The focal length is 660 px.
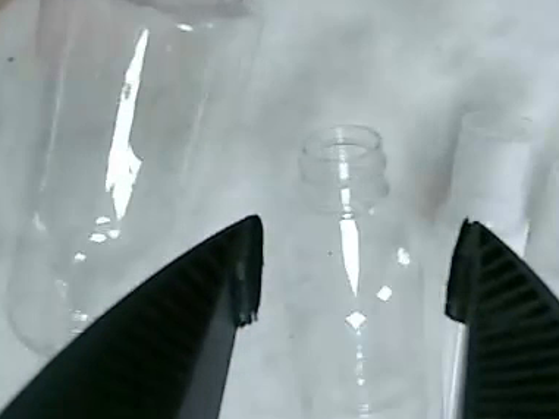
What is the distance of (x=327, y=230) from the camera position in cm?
18.3

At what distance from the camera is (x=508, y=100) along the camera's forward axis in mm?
167

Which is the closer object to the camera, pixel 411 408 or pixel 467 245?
pixel 467 245

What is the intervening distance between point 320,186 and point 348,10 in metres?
0.047

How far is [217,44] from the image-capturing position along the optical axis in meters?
0.159

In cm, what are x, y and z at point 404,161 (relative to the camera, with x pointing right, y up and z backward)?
(3.3, 1.3, -17.4)

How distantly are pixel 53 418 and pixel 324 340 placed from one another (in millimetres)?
120

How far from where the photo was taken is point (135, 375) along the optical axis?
97mm

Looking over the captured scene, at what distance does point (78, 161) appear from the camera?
178 millimetres

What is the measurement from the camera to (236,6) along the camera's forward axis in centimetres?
15.5

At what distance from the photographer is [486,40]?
0.525ft

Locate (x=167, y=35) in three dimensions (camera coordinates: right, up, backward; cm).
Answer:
(-2.7, 4.2, -15.8)

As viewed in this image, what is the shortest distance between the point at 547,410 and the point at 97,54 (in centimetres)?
12.6

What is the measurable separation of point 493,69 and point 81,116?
10.5 centimetres

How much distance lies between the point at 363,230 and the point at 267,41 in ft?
0.191

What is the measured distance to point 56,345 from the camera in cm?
20.5

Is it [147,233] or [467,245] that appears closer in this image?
[467,245]

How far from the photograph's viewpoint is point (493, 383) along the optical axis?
0.093 metres

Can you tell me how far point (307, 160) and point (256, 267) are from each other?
4.4cm

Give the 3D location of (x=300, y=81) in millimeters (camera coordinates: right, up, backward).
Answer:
(5, 32, -164)
